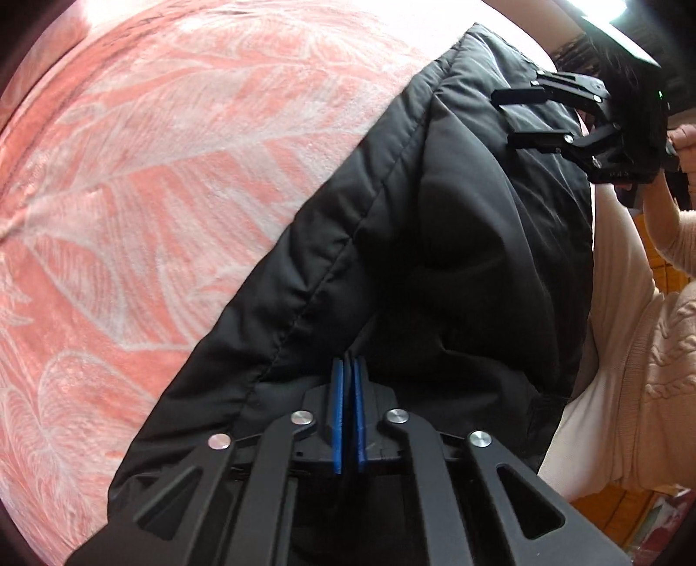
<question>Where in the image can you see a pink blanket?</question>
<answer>152,173</answer>
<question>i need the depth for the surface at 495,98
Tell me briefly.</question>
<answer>6.1 in from the camera.</answer>
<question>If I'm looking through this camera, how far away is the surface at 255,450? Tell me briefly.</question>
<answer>2.5 in.</answer>
